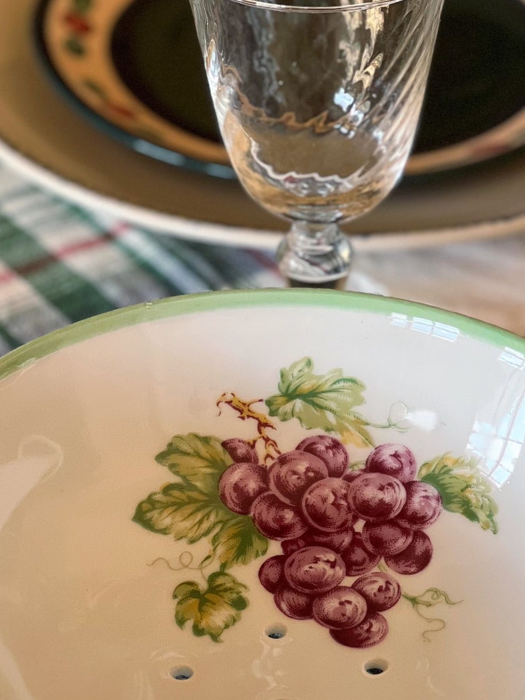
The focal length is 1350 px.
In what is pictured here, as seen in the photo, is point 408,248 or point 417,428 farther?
point 408,248

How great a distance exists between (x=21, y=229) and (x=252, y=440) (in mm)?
254

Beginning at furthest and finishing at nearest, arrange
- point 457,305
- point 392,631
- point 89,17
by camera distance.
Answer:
point 89,17 → point 457,305 → point 392,631

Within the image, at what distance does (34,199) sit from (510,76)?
27cm

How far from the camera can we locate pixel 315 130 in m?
0.55

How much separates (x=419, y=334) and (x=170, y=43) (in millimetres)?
333

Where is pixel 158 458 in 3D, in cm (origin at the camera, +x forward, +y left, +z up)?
(52, 4, -4)

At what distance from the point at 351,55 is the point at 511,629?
0.23m

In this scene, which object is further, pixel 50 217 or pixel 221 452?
pixel 50 217

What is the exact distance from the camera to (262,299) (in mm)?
524

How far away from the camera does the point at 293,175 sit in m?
0.55

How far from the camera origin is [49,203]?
0.74 metres

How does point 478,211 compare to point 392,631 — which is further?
point 478,211

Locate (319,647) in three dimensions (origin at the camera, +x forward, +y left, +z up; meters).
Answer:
(0.48, -0.02, -0.11)

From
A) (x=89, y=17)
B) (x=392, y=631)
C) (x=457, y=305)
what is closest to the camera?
(x=392, y=631)

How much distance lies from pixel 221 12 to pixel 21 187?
10.6 inches

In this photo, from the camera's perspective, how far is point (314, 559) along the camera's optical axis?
0.50m

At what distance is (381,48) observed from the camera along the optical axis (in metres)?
0.52

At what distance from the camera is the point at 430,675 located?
0.46m

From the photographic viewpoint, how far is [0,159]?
0.68 metres

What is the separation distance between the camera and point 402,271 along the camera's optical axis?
2.21 ft

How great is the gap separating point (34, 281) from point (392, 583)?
28 centimetres

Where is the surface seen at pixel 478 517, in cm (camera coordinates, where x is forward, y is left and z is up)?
(50, -8, -6)
